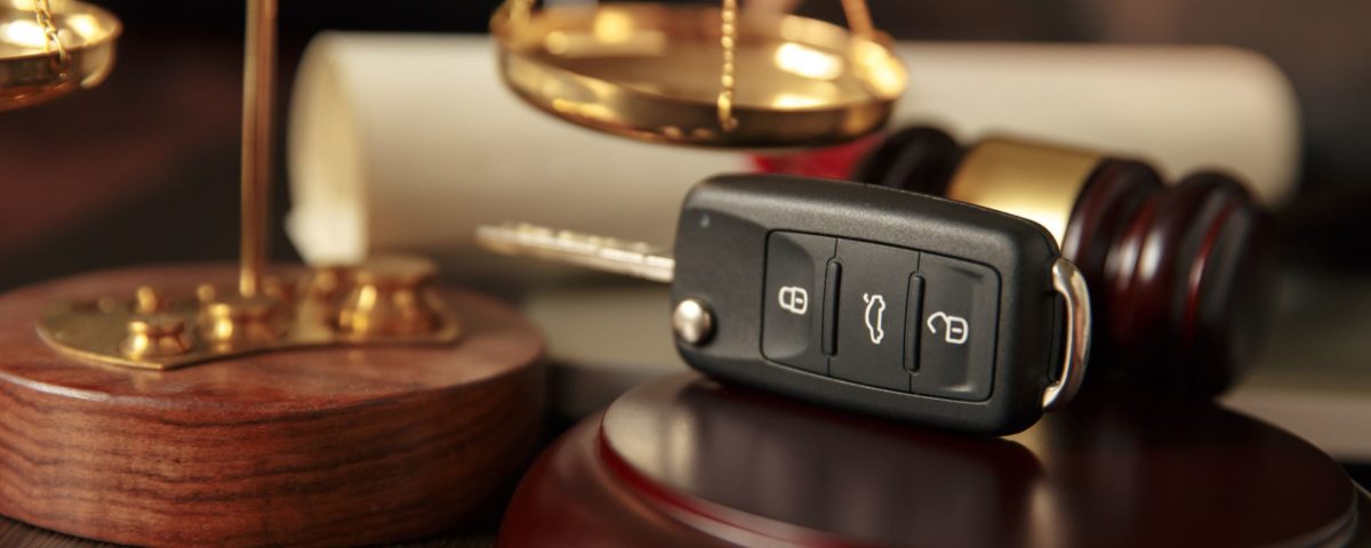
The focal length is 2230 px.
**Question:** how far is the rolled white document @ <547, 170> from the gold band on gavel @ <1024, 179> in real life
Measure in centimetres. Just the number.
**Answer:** 15.6

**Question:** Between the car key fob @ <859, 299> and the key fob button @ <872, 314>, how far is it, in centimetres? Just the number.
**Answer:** 0.3

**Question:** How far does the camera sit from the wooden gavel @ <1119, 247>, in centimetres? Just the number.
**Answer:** 43.6

